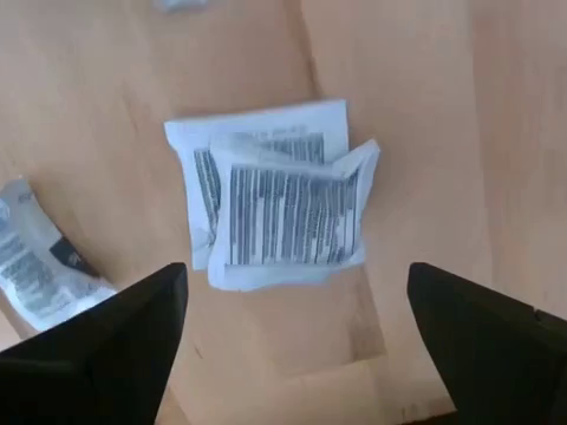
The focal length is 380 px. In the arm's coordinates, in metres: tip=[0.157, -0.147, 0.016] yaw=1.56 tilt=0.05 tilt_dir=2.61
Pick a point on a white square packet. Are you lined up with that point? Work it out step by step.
White square packet: pixel (292, 201)
Going straight down, the gripper lands at: (294, 246)
Offset right in the picture ≈ -0.001 m
Offset up in the picture ≈ 0.017 m
Picture right, in the arm's axes = (cos(yaw), sin(yaw)) = (cos(1.56), sin(1.56)) = (0.011, 1.000)
Picture up, in the arm's axes = (-sin(yaw), cos(yaw)) = (-1.000, 0.011)
Move = offset right · picture right + offset up · picture up = -0.001 · (0.011, 1.000) + 0.017 · (-1.000, 0.011) = (-0.017, -0.001) m
Target = tip + move = (0.157, -0.147) + (-0.017, -0.001) = (0.140, -0.148) m
Distance to move = √((-0.017)² + (-0.001)²) = 0.017 m
Lined up (within 0.02 m)? 0.017 < 0.02, so yes
